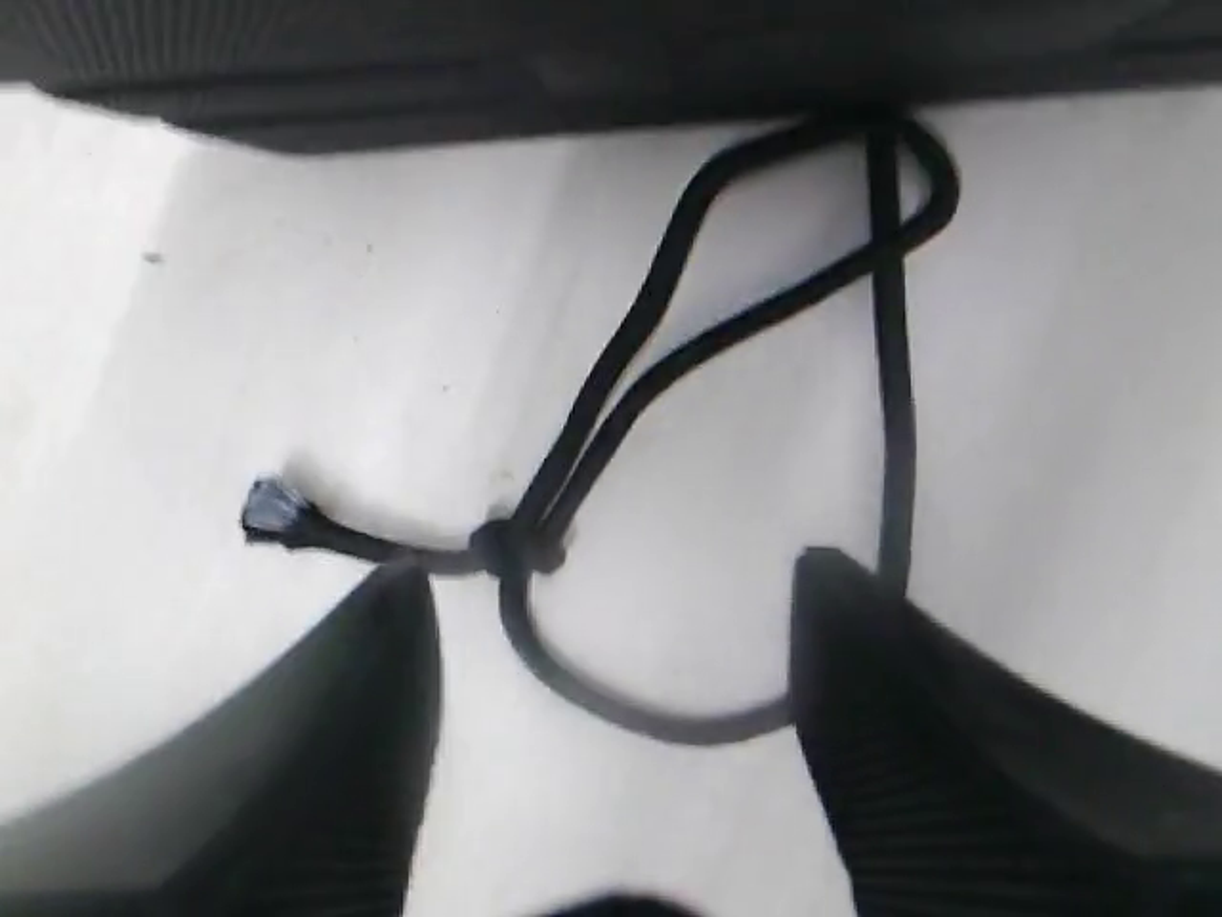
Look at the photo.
**Question:** Planning a pinch grasp on the knot at column 503, row 549: how wide is it in mm? Number only.
**Answer:** 14

**Question:** Work out how long the knot at column 503, row 549 is. [mm] Number only.
**Answer:** 23

